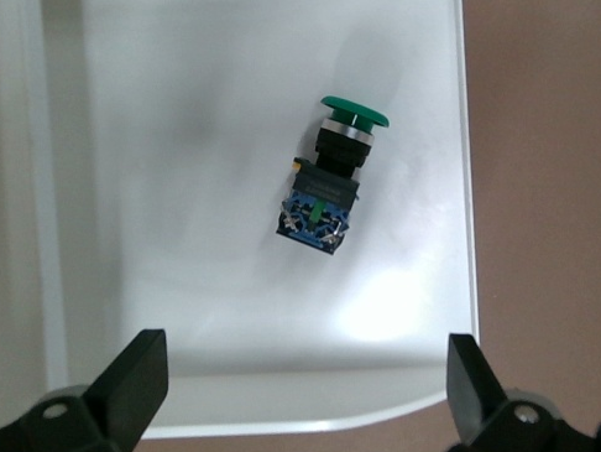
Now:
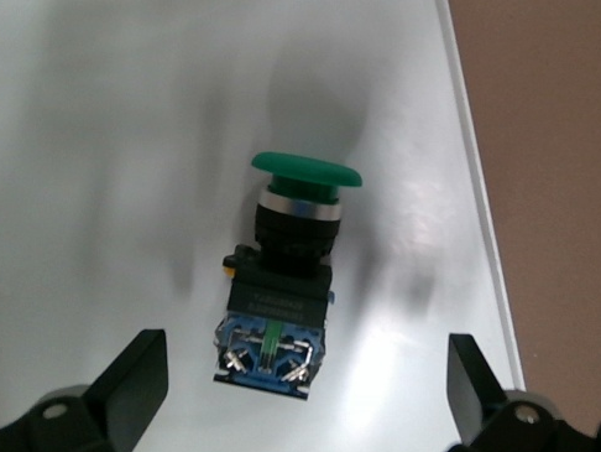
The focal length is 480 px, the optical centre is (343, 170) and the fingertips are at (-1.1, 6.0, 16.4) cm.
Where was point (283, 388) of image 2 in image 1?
[319, 245]
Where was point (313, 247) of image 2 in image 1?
[352, 158]
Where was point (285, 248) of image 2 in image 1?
[334, 155]
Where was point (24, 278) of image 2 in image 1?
[156, 156]
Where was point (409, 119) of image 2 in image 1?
[426, 94]
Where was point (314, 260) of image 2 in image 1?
[351, 168]
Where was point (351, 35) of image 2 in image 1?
[394, 33]
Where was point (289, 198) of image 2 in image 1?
[342, 124]
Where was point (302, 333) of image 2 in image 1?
[337, 212]
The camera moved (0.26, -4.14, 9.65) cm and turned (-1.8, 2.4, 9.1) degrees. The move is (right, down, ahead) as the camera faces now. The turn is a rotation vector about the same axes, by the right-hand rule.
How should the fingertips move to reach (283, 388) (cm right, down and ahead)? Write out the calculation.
Same point in image 1: (319, 245)
Lens distortion: small
Corrected for the turn = (319, 245) rotated by (1.8, -2.4, -9.1) degrees = (310, 234)
Shift in y = 234 - 388 = -154 px
Pixels from centre = 234 - 170 = 64 px
Depth = (focal length * move down - pixels from centre * move ahead) / shift = (480 * (-4.14) - 64 * 9.65) / (-154) = (-1987.2 - 617.6) / (-154) = -2604.8 / (-154) = 16.9 cm
Right of the camera = (x - centre x) * depth / focal length = (283 - 343) * 16.9 / 480 = -2.1 cm
Down from the camera = (y - centre y) * depth / focal length = (388 - 170) * 16.9 / 480 = 7.7 cm
Offset = (right, down, depth) - fingertips = (-2.1, 7.7, 16.9) - (-1.1, 6.0, 16.4) = (-1.0, 1.7, 0.5) cm
Is that point where the fingertips would close? maybe
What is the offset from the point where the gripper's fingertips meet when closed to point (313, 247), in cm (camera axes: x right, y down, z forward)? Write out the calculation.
Same point in image 1: (352, 158)
Lens distortion: small
Corrected for the turn = (352, 158) rotated by (1.8, -2.4, -9.1) degrees = (329, 143)
Shift in y = 143 - 247 = -104 px
Pixels from centre = 143 - 170 = -27 px
Depth = (focal length * move down - pixels from centre * move ahead) / shift = (480 * (-4.14) - (-27) * 9.65) / (-104) = (-1987.2 - (-260.55)) / (-104) = -1726.65 / (-104) = 16.6 cm
Right of the camera = (x - centre x) * depth / focal length = (313 - 343) * 16.6 / 480 = -1.0 cm
Down from the camera = (y - centre y) * depth / focal length = (247 - 170) * 16.6 / 480 = 2.7 cm
Offset = (right, down, depth) - fingertips = (-1.0, 2.7, 16.6) - (-1.1, 6.0, 16.4) = (0.1, -3.3, 0.2) cm
Is that point where the fingertips would close? no
